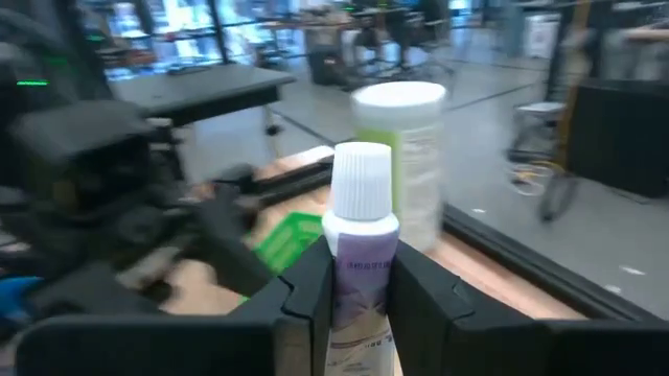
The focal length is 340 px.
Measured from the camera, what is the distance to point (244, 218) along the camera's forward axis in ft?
0.799

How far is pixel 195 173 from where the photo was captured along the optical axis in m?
2.760

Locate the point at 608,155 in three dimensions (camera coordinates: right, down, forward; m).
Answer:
(1.605, -0.202, 1.941)

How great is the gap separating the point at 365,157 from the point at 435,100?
0.311m

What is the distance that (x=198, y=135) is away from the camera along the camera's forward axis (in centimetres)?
366.0

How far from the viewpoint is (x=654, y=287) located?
1.356m

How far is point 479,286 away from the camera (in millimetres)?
402

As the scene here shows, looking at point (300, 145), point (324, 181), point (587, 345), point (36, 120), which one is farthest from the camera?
point (300, 145)

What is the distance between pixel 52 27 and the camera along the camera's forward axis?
0.919ft

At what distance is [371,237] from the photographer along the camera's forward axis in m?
0.087

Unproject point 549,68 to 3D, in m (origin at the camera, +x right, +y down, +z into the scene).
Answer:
(1.932, -1.079, 2.979)

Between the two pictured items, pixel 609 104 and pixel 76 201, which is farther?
pixel 609 104

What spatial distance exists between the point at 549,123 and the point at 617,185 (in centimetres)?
89.0

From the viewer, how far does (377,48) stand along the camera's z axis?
4.213 m

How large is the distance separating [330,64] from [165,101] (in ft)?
13.659

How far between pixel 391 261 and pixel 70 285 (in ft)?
0.460

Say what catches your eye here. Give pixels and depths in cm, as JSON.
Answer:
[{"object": "white-capped tube", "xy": [360, 235], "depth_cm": 8.7}]

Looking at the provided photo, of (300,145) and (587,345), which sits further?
(300,145)
